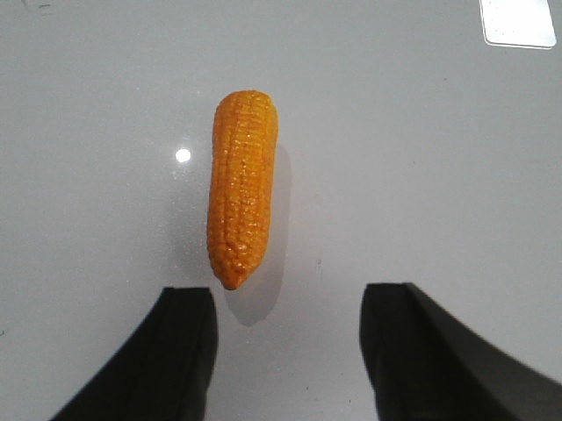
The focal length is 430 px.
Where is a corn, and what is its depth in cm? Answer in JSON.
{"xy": [244, 131], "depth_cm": 27.8}
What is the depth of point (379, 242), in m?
0.29
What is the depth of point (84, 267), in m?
0.28
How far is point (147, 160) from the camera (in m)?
0.32
